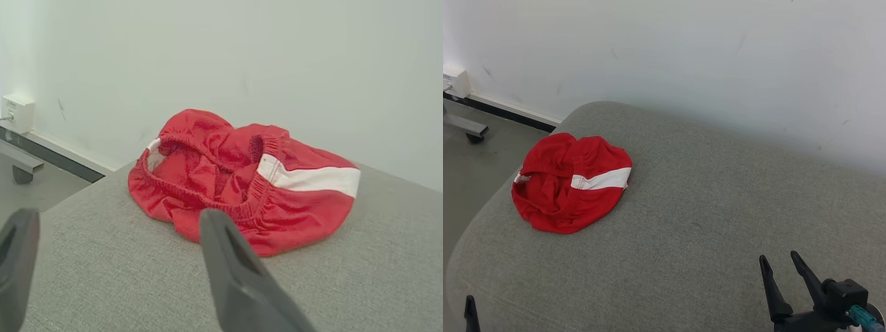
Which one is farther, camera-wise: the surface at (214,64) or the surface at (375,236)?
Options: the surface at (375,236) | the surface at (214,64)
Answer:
the surface at (214,64)
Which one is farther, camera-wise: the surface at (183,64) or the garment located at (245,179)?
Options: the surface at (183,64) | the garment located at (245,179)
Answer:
the surface at (183,64)
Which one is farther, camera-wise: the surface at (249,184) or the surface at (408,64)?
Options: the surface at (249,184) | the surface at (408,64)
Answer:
the surface at (408,64)
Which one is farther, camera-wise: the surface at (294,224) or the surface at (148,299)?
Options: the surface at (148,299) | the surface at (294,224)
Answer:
the surface at (294,224)
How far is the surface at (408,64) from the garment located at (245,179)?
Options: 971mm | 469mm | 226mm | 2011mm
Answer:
469mm
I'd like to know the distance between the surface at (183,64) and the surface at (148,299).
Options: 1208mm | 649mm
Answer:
649mm
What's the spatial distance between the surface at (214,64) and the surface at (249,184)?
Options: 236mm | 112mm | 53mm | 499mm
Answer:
499mm
